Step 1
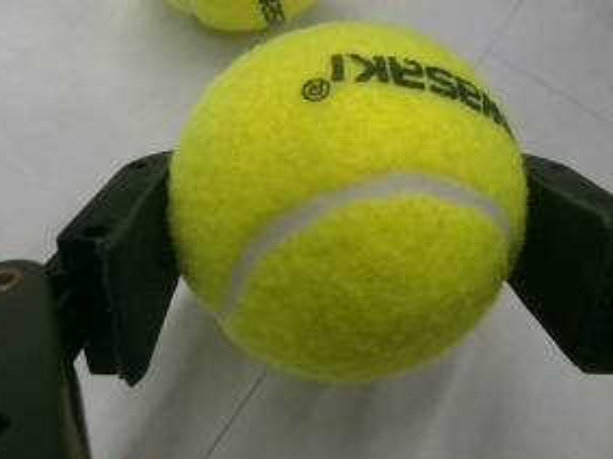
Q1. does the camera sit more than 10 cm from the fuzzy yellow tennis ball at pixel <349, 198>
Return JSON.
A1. {"result": false}

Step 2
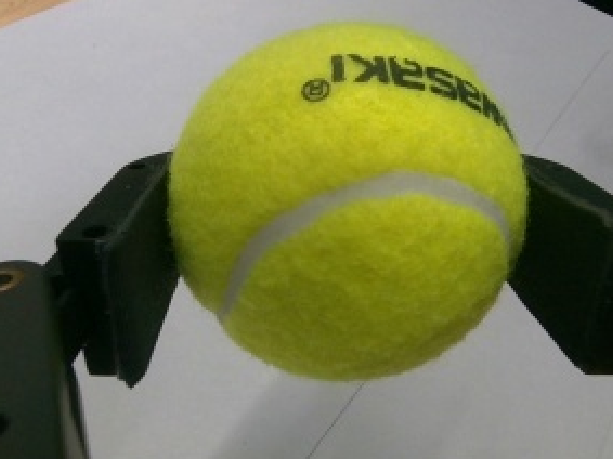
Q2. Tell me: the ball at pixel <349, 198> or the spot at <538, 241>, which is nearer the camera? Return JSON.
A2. {"result": "ball at pixel <349, 198>"}

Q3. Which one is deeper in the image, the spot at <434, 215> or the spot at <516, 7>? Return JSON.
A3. {"result": "spot at <516, 7>"}

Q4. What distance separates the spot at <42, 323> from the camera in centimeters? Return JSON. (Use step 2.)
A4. {"result_cm": 6.4}

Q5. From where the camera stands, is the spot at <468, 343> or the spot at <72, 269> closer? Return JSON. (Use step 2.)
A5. {"result": "spot at <72, 269>"}

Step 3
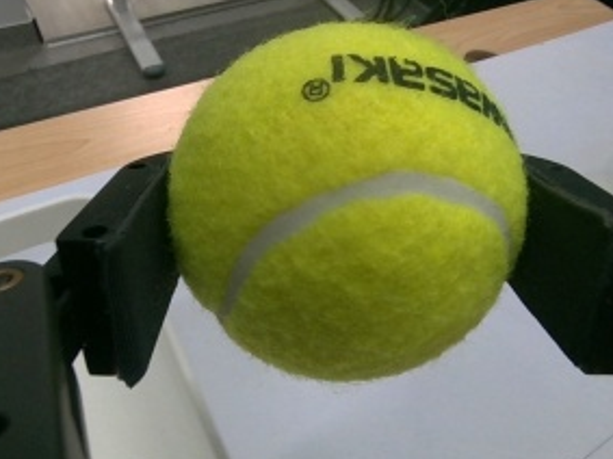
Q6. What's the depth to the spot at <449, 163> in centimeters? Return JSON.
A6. {"result_cm": 7.3}

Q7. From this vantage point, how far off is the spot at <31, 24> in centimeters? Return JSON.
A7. {"result_cm": 153.4}

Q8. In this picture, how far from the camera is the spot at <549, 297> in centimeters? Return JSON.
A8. {"result_cm": 9.3}

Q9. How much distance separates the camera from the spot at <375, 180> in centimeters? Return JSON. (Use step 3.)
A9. {"result_cm": 7.1}

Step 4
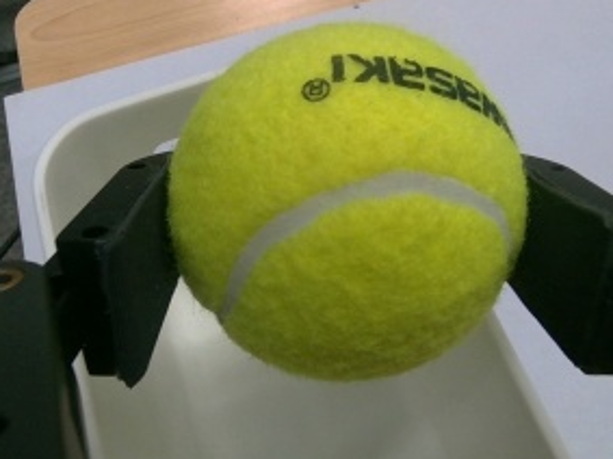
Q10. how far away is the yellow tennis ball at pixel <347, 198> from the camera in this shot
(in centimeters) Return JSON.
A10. {"result_cm": 7.1}

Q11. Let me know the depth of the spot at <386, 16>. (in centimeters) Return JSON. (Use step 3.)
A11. {"result_cm": 189.6}

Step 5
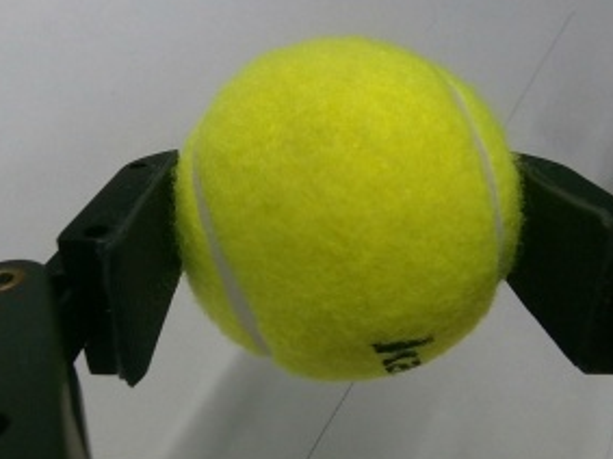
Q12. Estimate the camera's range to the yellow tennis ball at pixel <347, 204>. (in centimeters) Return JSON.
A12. {"result_cm": 7.6}

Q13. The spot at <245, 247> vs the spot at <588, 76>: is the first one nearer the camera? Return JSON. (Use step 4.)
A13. {"result": true}

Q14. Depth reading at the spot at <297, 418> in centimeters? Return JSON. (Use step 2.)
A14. {"result_cm": 18.1}

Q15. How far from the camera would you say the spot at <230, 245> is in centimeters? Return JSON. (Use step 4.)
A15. {"result_cm": 7.9}

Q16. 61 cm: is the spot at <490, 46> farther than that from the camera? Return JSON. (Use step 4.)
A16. {"result": false}

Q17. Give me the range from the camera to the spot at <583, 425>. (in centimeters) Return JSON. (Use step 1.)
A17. {"result_cm": 11.9}

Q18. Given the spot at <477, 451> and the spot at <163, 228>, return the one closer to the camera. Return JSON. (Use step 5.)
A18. {"result": "spot at <163, 228>"}

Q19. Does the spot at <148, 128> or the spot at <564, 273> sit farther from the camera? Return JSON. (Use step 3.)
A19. {"result": "spot at <148, 128>"}

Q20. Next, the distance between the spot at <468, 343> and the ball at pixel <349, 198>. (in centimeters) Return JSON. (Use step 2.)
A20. {"result_cm": 16.4}

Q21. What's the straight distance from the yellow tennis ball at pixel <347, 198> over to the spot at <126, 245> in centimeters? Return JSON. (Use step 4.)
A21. {"result_cm": 3.7}

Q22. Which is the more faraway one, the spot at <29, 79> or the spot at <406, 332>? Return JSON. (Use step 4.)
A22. {"result": "spot at <29, 79>"}

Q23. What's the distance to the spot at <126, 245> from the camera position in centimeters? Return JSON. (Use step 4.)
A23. {"result_cm": 7.7}

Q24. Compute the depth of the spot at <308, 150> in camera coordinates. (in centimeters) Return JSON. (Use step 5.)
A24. {"result_cm": 7.7}

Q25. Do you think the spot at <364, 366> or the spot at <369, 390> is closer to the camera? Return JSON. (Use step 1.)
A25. {"result": "spot at <364, 366>"}

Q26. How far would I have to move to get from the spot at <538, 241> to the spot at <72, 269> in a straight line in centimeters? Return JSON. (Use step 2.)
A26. {"result_cm": 8.8}

